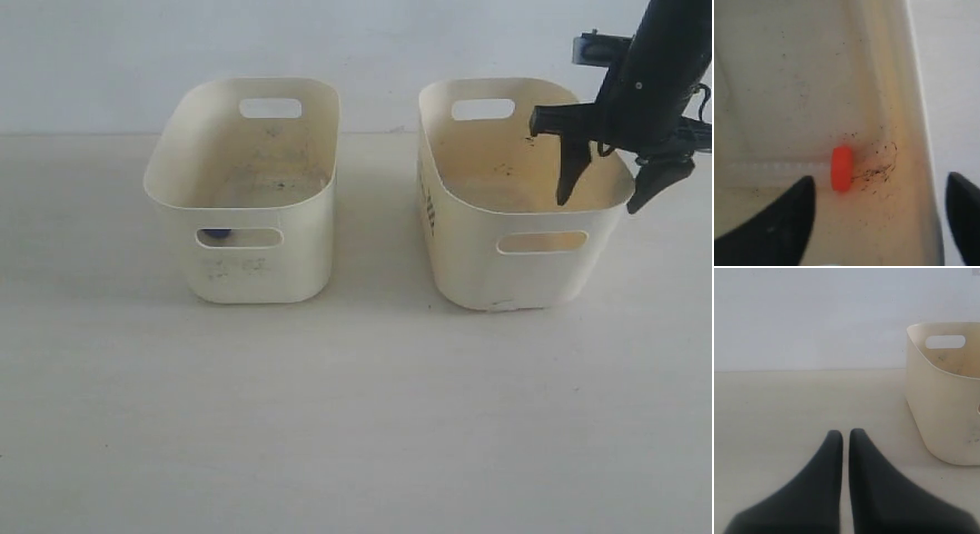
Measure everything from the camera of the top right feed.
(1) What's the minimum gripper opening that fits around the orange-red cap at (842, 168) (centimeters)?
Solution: Approximately 1.8 centimeters.
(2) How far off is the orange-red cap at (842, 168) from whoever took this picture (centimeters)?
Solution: Approximately 22.2 centimeters.
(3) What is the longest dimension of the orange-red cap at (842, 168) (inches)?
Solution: Approximately 1.5 inches.
